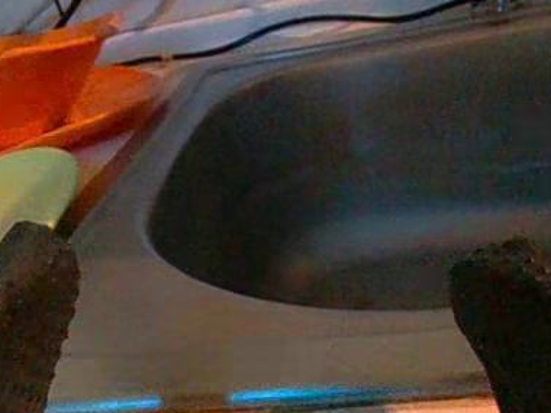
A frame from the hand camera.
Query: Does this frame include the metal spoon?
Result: No.
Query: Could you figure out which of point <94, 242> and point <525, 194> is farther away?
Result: Point <525, 194>.
